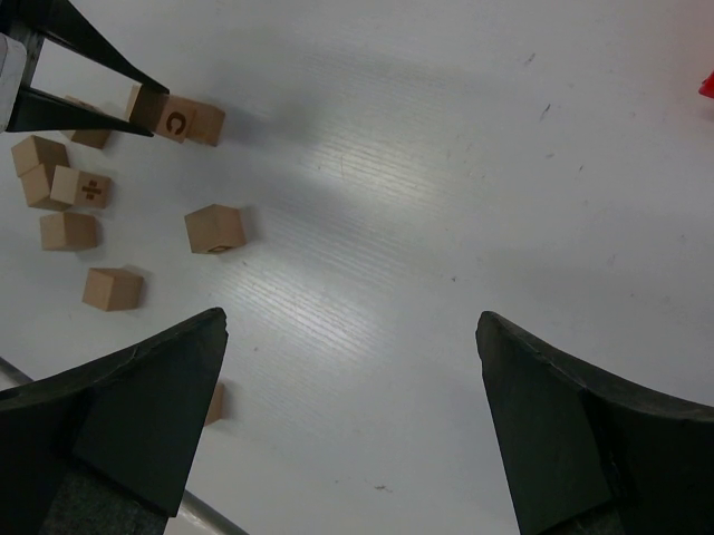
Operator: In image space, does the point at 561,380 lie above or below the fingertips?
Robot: below
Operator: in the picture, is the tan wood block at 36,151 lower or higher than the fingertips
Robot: higher
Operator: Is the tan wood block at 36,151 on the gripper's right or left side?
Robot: left
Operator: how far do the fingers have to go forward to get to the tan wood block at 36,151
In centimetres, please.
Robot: 23.9
